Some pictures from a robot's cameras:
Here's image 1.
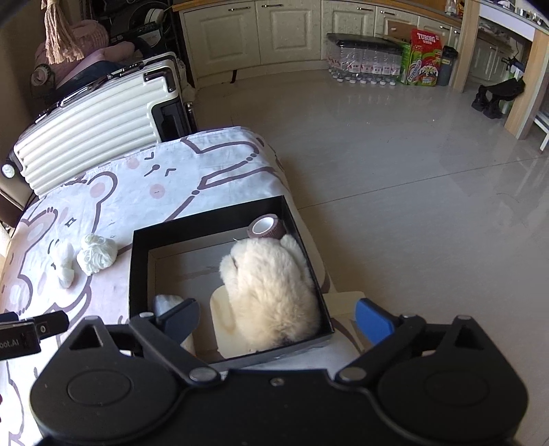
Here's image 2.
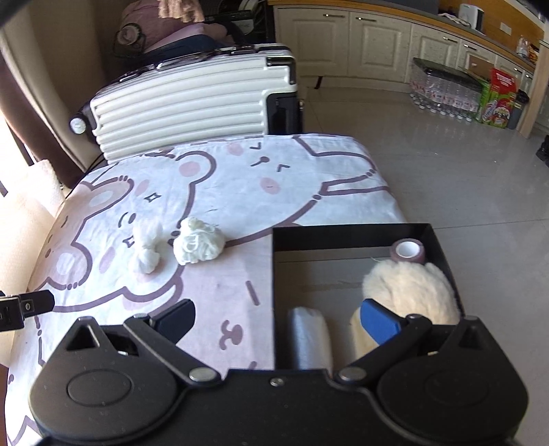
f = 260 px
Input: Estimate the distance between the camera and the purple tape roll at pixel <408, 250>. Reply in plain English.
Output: The estimated depth of the purple tape roll at pixel <408, 250> from the camera is 0.283 meters.
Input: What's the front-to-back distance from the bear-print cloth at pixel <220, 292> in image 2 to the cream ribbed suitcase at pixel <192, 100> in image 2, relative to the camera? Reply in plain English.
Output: The camera's distance to the cream ribbed suitcase at pixel <192, 100> in image 2 is greater than its distance to the bear-print cloth at pixel <220, 292> in image 2 by 0.135 meters.
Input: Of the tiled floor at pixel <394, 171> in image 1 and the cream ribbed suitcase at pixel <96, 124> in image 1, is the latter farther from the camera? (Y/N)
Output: N
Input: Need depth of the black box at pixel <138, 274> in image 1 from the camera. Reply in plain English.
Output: From where the picture was taken, the black box at pixel <138, 274> in image 1 is about 0.270 meters away.
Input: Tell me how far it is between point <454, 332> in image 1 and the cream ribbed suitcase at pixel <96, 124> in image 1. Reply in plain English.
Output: The distance separating point <454, 332> in image 1 and the cream ribbed suitcase at pixel <96, 124> in image 1 is roughly 0.648 meters.
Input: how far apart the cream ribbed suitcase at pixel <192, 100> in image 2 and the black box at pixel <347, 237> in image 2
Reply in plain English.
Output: The distance from the cream ribbed suitcase at pixel <192, 100> in image 2 to the black box at pixel <347, 237> in image 2 is 0.409 meters.
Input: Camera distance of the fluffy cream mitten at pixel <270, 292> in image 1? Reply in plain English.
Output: Along the camera's viewing axis, the fluffy cream mitten at pixel <270, 292> in image 1 is 0.228 meters out.
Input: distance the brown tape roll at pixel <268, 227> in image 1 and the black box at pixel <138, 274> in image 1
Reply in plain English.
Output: From the brown tape roll at pixel <268, 227> in image 1 to the black box at pixel <138, 274> in image 1 it is 0.169 meters.
